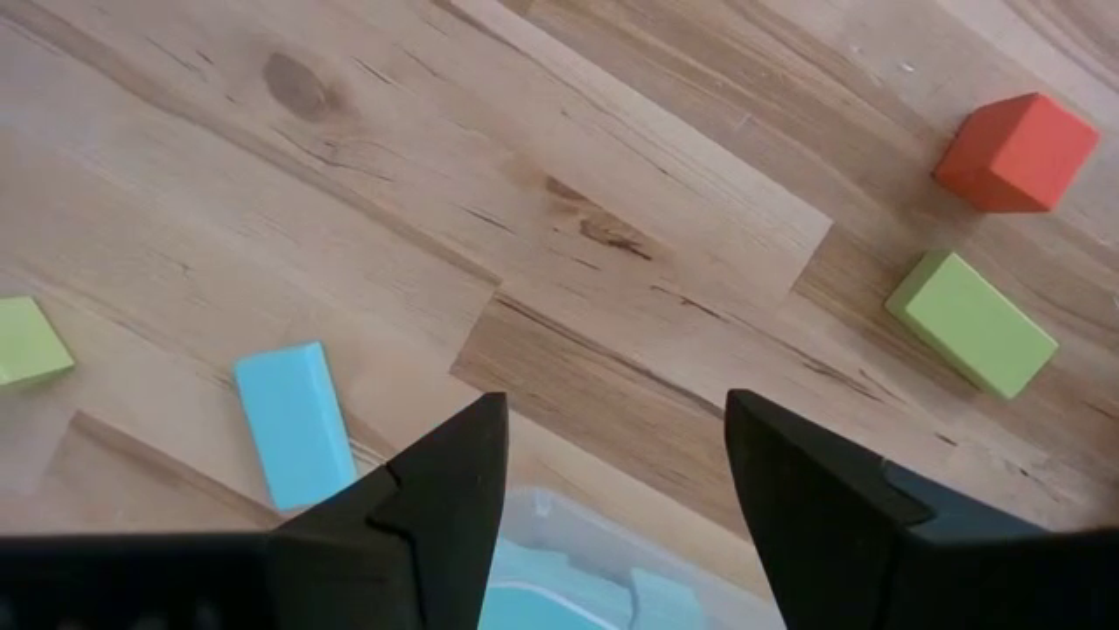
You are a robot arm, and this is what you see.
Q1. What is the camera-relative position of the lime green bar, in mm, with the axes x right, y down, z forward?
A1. (158, 3, 219)

